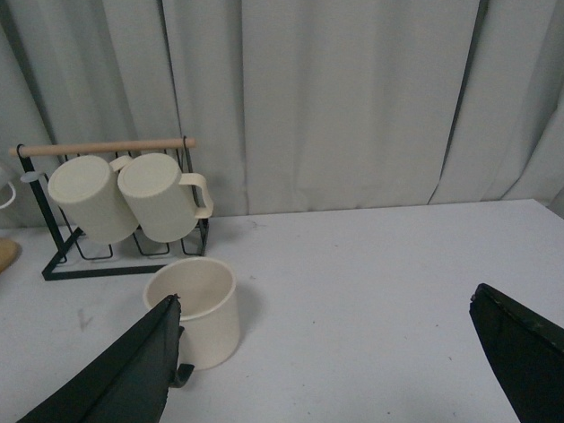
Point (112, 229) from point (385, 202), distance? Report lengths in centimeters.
46.0
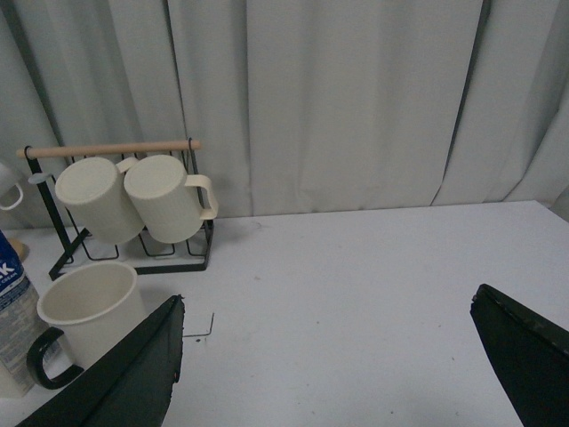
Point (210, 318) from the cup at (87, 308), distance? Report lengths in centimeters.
14.0
